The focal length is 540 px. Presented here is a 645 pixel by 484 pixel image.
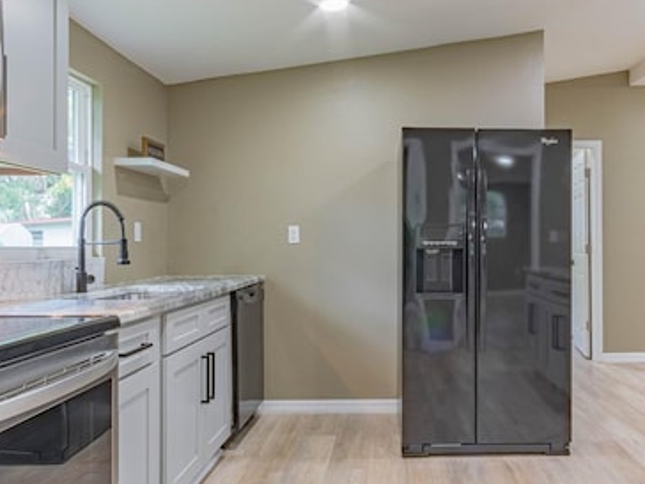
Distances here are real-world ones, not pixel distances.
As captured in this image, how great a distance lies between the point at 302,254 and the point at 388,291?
652 mm

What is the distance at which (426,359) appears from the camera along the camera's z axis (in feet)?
9.55

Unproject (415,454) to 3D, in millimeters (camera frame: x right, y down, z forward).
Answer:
(518, 1164, 2916)

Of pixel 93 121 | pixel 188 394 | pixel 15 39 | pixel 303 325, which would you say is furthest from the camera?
pixel 303 325

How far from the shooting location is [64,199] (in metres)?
2.86

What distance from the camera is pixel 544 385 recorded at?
2.82 metres

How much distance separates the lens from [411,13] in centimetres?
307

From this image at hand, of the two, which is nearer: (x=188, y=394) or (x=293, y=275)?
(x=188, y=394)

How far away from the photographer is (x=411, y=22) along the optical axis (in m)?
3.20

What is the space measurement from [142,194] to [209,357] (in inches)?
50.0

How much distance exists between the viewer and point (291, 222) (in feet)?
12.5

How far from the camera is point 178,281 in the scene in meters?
3.43

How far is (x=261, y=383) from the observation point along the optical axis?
3.70 meters

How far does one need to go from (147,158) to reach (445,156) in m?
1.66

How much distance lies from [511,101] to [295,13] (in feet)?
5.16

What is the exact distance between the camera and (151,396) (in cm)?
214

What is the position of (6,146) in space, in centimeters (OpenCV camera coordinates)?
(-95, -29, 181)

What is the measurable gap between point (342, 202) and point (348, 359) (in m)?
1.07

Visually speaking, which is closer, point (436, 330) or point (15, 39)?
point (15, 39)

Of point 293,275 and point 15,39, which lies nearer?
point 15,39

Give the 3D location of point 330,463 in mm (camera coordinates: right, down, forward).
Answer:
(55, 1168, 2877)

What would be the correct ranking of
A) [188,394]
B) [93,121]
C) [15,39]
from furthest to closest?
[93,121] → [188,394] → [15,39]

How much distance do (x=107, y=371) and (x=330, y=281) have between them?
2.19 m
